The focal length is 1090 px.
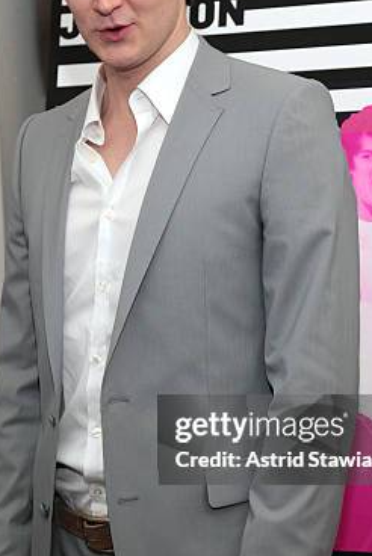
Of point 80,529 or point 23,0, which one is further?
point 23,0

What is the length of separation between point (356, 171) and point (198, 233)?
50 centimetres

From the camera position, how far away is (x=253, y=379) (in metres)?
1.34

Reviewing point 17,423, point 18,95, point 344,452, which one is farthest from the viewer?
point 18,95

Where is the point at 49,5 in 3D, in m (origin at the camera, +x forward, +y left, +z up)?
(2.31, 0.29, 0.57)

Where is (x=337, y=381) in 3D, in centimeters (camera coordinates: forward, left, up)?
(127, -18, -12)

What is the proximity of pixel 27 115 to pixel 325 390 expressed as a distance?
121 centimetres

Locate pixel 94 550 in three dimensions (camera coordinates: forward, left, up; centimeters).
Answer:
(140, 12, -35)

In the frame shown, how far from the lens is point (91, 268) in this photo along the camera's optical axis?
1.41m

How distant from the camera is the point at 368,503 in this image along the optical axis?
1.68 meters

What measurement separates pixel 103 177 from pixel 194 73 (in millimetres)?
180

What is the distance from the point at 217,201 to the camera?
1.31m

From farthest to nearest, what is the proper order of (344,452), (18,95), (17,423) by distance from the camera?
1. (18,95)
2. (17,423)
3. (344,452)

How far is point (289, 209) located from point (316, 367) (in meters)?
0.19

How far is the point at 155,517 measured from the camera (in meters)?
1.35

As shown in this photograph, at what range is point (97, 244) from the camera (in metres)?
1.41

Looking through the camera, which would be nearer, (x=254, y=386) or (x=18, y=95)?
(x=254, y=386)

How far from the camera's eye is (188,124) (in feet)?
4.47

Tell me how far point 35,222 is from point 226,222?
0.31 meters

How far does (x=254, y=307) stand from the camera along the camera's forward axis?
133 cm

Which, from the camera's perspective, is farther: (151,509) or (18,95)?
(18,95)

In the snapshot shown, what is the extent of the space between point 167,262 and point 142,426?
21 cm

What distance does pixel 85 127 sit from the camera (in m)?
1.49
